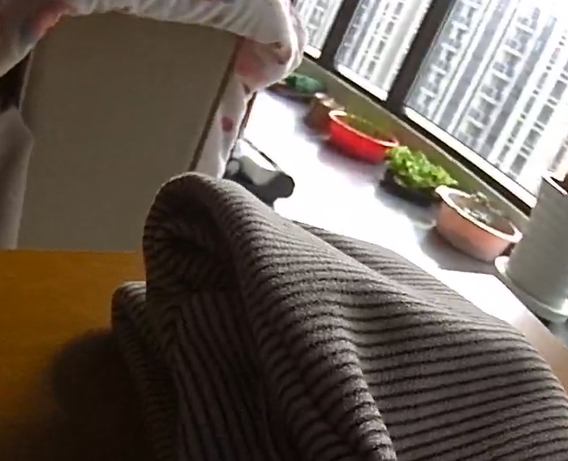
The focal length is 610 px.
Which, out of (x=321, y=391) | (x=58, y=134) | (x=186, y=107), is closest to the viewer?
(x=321, y=391)

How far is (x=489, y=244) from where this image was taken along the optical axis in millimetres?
2134

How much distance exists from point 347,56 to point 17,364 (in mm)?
3442

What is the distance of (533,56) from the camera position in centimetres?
243.5

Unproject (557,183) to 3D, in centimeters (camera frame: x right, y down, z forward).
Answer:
(90.6, -18.7, 189.2)

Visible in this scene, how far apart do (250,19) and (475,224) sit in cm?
167.0

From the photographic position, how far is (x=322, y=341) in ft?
0.45

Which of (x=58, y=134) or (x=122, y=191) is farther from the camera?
(x=122, y=191)

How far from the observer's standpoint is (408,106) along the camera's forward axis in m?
3.04

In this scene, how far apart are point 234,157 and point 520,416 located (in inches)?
66.43

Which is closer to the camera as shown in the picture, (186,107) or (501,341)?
(501,341)

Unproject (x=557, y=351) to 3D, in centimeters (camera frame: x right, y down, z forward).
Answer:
(20.3, 8.3, 41.3)

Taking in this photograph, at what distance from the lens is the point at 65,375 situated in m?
0.22

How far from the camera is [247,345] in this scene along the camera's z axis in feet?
0.48

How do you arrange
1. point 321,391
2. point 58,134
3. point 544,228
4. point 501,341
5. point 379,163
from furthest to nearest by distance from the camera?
point 379,163
point 544,228
point 58,134
point 501,341
point 321,391

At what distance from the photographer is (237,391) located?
140 mm

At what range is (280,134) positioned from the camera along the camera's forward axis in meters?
2.66

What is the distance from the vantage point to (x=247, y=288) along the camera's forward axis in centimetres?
15.0

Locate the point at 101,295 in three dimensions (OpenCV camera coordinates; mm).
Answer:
(-83, 28, 269)

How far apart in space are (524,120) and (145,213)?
216.2 centimetres

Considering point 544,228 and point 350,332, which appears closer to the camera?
point 350,332

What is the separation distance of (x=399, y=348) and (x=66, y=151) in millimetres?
584

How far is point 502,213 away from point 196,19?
2.02 m
